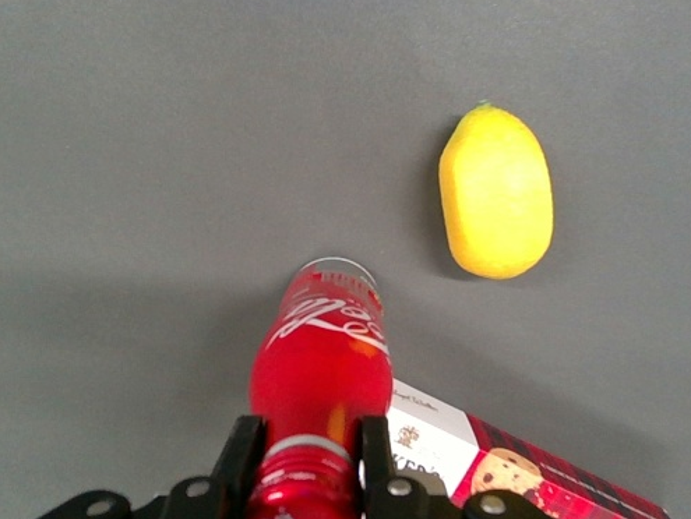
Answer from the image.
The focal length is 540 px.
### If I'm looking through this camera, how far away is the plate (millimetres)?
No plate in view, so I can't say.

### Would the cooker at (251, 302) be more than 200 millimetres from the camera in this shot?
I don't see a cooker.

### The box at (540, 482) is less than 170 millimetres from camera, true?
no

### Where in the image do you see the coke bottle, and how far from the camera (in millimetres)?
(320, 362), 168 millimetres

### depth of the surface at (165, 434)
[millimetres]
Roughly 312 millimetres from the viewpoint.

